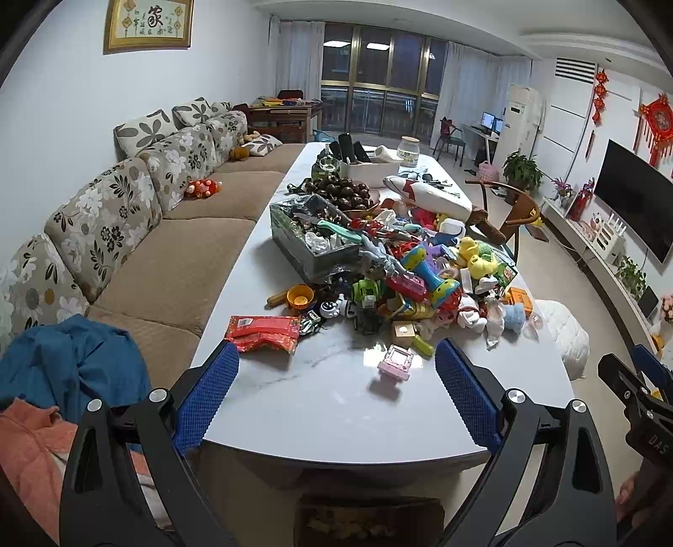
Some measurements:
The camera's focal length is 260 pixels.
Q: the point at [138, 388] vs the point at [525, 386], which is further away
Use a full sentence.
A: Of the point at [138, 388] and the point at [525, 386], the one sitting further away is the point at [138, 388].
Q: the point at [361, 192] vs the point at [505, 312], which is further away
Use a full sentence.
A: Of the point at [361, 192] and the point at [505, 312], the one sitting further away is the point at [361, 192].
Q: the point at [353, 371] vs the point at [274, 292], which is further away
Use a full sentence.
A: Of the point at [353, 371] and the point at [274, 292], the one sitting further away is the point at [274, 292].
Q: How much distance separates the camera from the point at [332, 418] (inches)? Use a full sentence.
A: Measured from the camera, the point at [332, 418] is 13.5 in away.
Q: how far is it the point at [138, 388] to the point at [525, 386]
Answer in inches. Use a full sentence.
A: The distance from the point at [138, 388] to the point at [525, 386] is 39.4 in.
Q: Between the point at [361, 192] and the point at [505, 312], what's the distance (inches)? Use a full sentence.
A: The vector from the point at [361, 192] to the point at [505, 312] has a length of 20.2 in.
